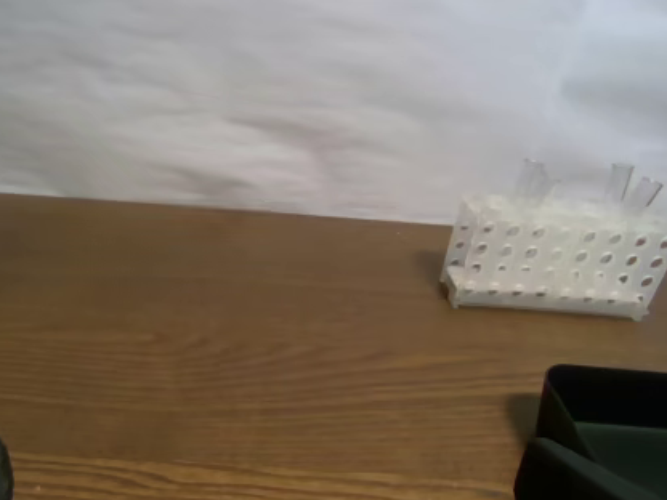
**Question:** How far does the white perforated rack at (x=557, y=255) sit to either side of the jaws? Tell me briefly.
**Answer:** Roughly 23.7 cm right.

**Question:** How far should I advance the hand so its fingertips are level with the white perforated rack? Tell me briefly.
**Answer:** Something like 35.8 cm.

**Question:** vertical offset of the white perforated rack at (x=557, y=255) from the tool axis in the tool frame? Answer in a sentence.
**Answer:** The gripper should go 11.0 cm down.

